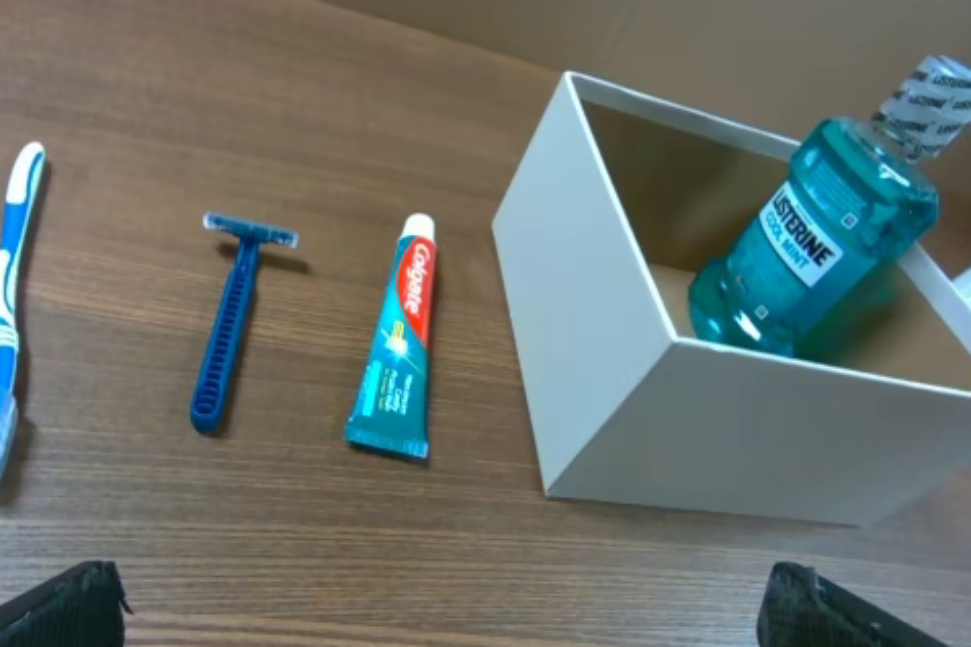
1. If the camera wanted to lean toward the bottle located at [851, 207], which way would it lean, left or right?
right
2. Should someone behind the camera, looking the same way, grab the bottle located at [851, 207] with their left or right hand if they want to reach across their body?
left
